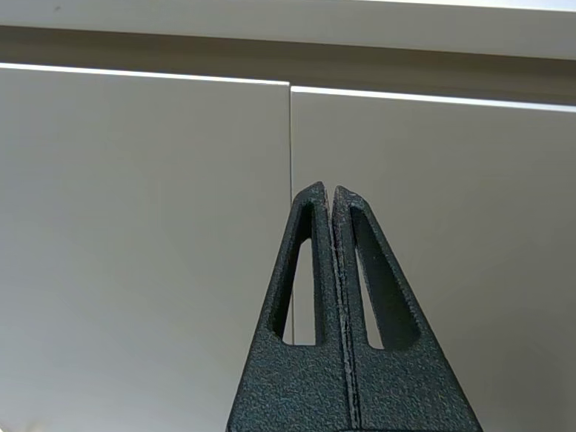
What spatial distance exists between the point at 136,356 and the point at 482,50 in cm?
46.1

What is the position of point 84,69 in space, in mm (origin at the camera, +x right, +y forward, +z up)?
(-123, 289, 88)

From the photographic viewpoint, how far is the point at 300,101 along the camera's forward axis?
0.916ft

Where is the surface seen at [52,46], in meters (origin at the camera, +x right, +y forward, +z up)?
(-0.142, 0.288, 0.102)

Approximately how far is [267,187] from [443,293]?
165 millimetres

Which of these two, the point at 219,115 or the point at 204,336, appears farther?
the point at 204,336

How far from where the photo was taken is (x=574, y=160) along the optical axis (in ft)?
0.912

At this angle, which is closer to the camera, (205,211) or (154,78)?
(154,78)

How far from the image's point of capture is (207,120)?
0.297 metres

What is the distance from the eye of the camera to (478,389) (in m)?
0.473

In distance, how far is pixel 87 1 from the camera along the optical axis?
26.1cm

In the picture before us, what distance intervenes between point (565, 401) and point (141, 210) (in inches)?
17.18

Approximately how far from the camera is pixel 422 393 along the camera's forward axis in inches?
2.93

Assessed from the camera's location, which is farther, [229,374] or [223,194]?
[229,374]

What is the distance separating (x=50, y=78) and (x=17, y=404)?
1.943 ft

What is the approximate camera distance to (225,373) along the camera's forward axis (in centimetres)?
53.0

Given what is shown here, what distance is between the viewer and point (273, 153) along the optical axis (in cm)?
30.7

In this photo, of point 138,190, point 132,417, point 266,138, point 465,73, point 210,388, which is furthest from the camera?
point 132,417

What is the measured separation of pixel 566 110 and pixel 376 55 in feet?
0.356

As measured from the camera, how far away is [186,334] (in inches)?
18.98

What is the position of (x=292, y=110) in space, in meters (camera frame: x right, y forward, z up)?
(0.003, 0.283, 0.062)

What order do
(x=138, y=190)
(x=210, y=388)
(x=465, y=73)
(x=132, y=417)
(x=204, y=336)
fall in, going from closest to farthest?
(x=465, y=73) → (x=138, y=190) → (x=204, y=336) → (x=210, y=388) → (x=132, y=417)

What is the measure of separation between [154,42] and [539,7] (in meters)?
0.205
